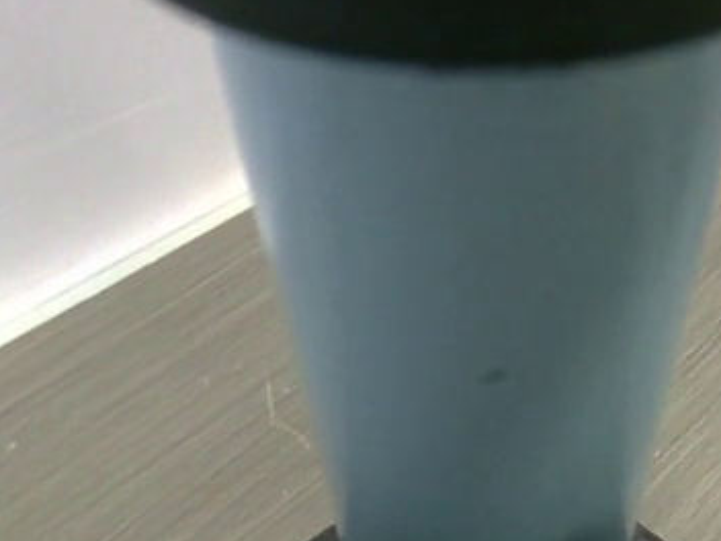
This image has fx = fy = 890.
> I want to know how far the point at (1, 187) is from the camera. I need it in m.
It's about 0.563 metres away.
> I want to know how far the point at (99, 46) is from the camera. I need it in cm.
About 55.5 centimetres.
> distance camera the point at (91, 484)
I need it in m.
Estimated at 0.503 metres.
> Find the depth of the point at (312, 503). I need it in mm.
Roughly 483 millimetres from the viewpoint.
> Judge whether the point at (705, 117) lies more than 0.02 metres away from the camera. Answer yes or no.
Yes
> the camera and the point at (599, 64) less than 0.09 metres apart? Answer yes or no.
Yes
